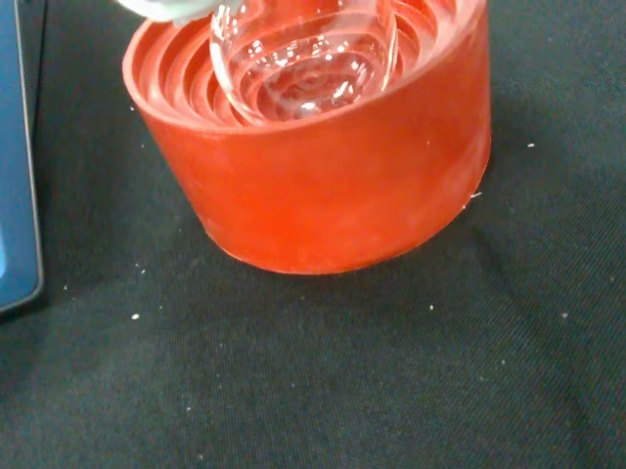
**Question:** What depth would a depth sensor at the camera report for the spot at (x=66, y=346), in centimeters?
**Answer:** Approximately 15.9 cm

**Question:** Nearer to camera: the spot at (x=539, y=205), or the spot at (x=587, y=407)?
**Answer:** The spot at (x=587, y=407)

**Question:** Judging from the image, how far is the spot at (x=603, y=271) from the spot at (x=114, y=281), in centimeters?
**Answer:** Approximately 12.8 cm

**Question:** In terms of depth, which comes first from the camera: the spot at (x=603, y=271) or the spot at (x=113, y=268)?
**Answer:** The spot at (x=603, y=271)

